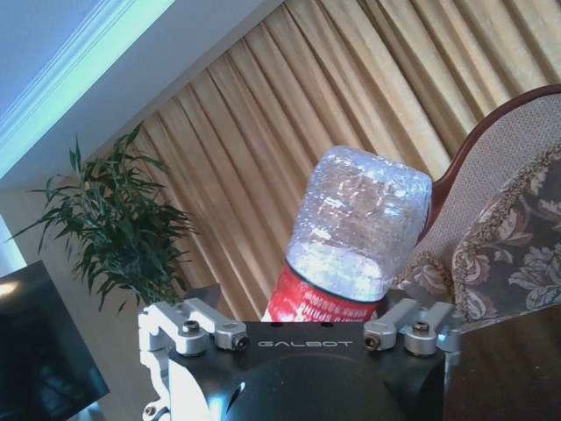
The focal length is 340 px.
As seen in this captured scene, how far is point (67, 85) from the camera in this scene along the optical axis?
1.92 metres

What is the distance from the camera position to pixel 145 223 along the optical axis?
202.8cm

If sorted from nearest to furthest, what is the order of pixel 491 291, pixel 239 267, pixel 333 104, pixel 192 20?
pixel 491 291
pixel 192 20
pixel 333 104
pixel 239 267

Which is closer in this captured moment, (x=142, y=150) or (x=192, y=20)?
(x=192, y=20)

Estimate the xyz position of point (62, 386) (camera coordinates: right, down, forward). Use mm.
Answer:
(-1294, 1050, 2049)

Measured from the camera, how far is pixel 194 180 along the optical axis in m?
2.66

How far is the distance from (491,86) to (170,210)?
2023 mm

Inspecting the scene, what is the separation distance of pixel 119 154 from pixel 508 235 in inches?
81.75

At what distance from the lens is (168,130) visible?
267.8 centimetres

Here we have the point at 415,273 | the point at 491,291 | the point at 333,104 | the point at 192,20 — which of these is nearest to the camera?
the point at 491,291

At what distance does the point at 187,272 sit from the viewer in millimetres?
2812

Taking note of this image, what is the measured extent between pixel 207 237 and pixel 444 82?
1934mm

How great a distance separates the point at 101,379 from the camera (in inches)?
83.91

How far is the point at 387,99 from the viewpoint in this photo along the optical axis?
2.08m

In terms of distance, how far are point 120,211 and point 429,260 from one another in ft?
5.58

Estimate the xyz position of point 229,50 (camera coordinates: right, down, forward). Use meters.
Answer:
(-0.338, -1.141, 2.407)

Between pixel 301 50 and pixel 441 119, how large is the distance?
975 mm

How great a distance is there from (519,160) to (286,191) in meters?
1.39

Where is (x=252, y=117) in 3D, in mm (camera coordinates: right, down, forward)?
(-177, -666, 2420)

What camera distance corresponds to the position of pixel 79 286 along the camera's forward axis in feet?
8.43

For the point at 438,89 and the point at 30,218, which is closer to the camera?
the point at 438,89

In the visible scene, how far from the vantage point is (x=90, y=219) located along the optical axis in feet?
6.55
